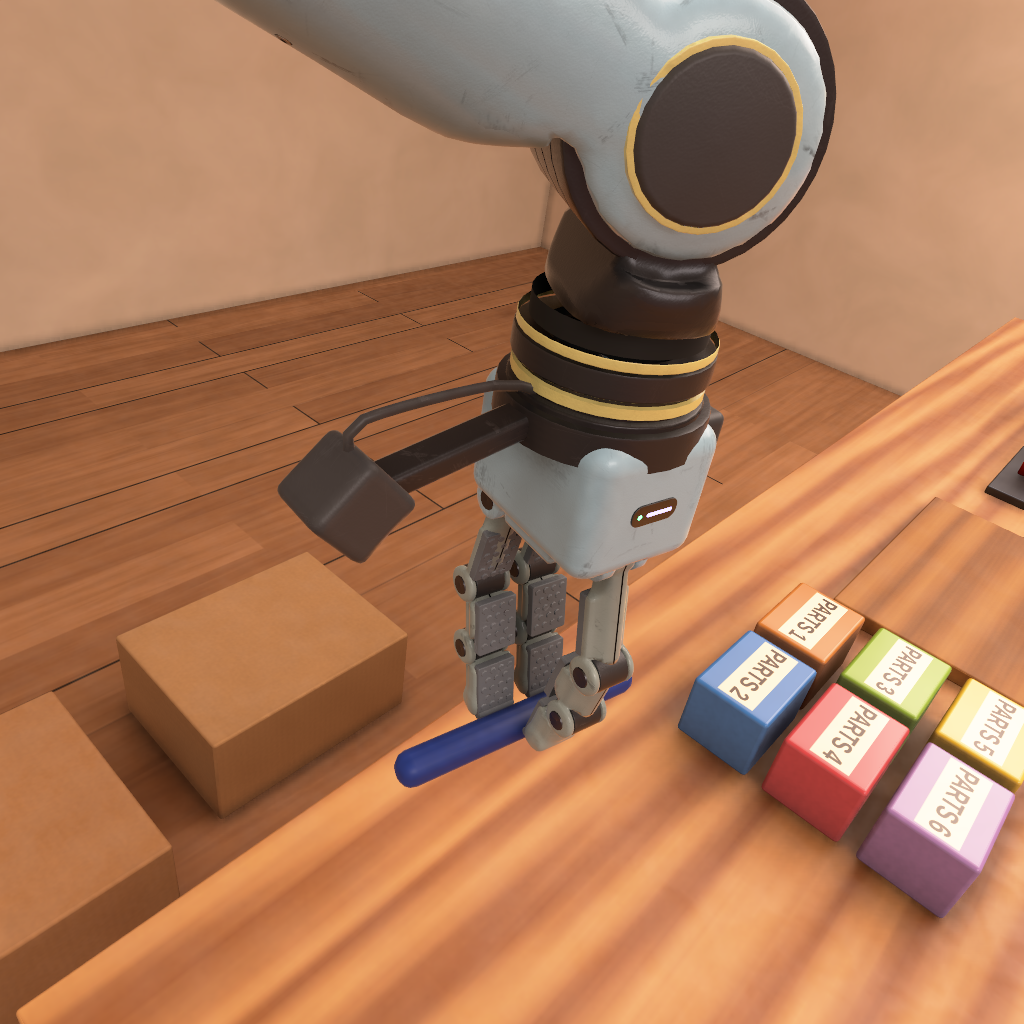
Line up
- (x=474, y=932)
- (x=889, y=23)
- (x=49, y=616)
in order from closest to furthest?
(x=474, y=932) → (x=49, y=616) → (x=889, y=23)

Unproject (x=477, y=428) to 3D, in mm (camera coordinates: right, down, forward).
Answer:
(-10, -24, 237)

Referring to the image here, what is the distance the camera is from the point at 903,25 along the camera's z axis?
2.714m

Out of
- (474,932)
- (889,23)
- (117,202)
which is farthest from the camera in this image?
(889,23)

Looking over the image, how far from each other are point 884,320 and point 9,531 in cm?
292.1

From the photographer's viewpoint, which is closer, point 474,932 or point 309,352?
point 474,932

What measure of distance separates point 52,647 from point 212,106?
5.979 feet

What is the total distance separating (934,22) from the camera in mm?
2654

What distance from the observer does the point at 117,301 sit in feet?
8.569

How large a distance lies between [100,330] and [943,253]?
286.8 centimetres

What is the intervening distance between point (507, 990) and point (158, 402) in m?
2.230

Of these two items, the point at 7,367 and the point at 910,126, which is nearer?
the point at 7,367

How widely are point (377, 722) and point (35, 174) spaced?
6.158 ft

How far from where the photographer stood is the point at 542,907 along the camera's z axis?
1.444 feet

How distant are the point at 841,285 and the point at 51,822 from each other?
3.078 meters

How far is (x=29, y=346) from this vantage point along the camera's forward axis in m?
2.478

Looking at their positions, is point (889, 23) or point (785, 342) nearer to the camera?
point (889, 23)

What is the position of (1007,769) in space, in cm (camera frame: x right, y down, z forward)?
(30.6, 15.9, 50.2)

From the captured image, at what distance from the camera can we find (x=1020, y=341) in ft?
4.495

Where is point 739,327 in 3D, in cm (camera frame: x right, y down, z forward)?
(97.3, -78.9, 348.3)

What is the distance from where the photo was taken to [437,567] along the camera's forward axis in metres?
1.889

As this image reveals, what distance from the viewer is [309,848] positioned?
1.473ft

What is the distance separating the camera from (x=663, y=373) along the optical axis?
0.227 meters
